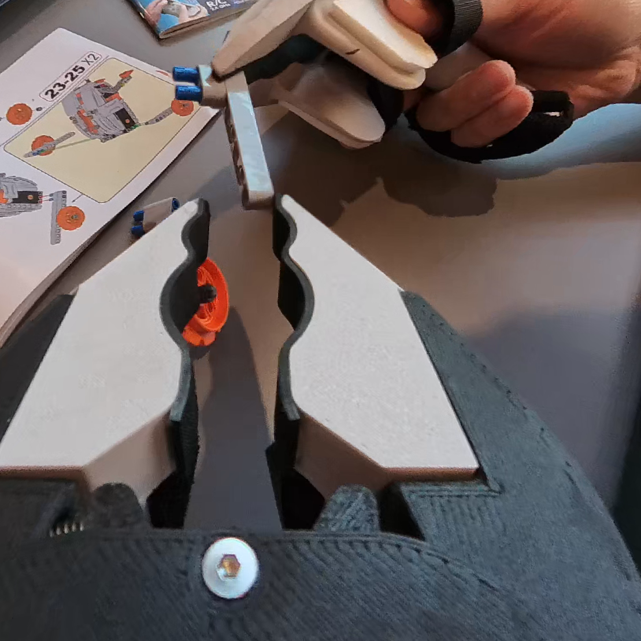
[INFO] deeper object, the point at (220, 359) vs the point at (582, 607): the point at (220, 359)
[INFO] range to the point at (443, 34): 16.7 centimetres
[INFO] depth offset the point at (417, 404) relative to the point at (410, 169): -16.9 centimetres
